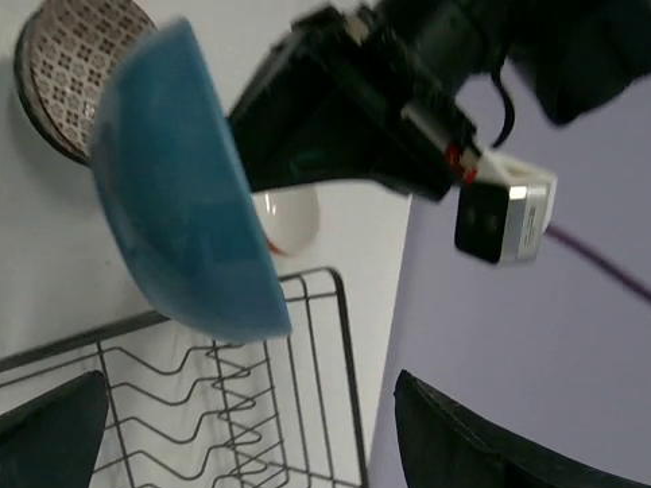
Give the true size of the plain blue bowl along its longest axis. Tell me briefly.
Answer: 9.5 cm or so.
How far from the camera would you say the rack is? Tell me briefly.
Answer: 53.5 cm.
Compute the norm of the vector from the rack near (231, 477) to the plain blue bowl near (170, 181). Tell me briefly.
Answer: Close to 43.3 cm.
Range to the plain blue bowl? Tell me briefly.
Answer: Looks like 15.0 cm.
